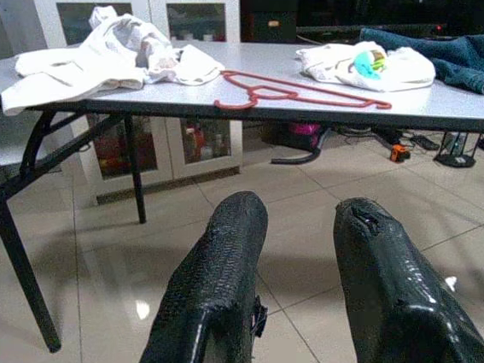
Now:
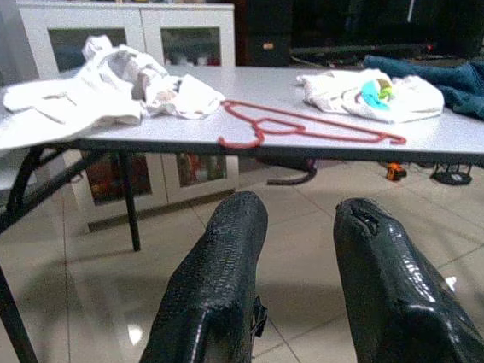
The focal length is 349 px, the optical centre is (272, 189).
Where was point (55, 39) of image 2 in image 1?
[63, 14]
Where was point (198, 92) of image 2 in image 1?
[198, 61]
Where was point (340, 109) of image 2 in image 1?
[334, 79]
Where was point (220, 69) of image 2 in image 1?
[224, 44]
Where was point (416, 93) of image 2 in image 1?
[407, 64]
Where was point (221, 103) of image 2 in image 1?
[221, 73]
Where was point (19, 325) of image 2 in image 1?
[32, 282]
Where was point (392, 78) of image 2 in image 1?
[387, 50]
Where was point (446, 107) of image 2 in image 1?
[437, 78]
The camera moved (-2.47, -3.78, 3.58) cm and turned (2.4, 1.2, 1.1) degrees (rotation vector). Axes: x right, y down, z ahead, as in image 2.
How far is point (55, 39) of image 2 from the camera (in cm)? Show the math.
In image 1: (63, 14)
Lens distortion: small
Without the rotation = (63, 14) rotated by (-2.4, -1.2, -1.1) degrees = (54, 34)
Disparity in y = 34 - 39 = -5 px, too small to triangulate
Depth by eye ≈ 122.4 cm
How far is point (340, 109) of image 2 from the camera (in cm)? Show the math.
In image 1: (334, 79)
Lens distortion: small
Without the rotation = (334, 79) rotated by (-2.4, -1.2, -1.1) degrees = (324, 94)
Disparity in x = 324 - 340 = -16 px
Pixels from centre = 324 - 272 = 52 px
Depth = (focal length * move right - pixels from centre * move ahead) / disparity = (349 * (-2.47) - 52 * 3.58) / (-16) = (-862.03 - 186.16) / (-16) = -1048.19 / (-16) = 65.5 cm
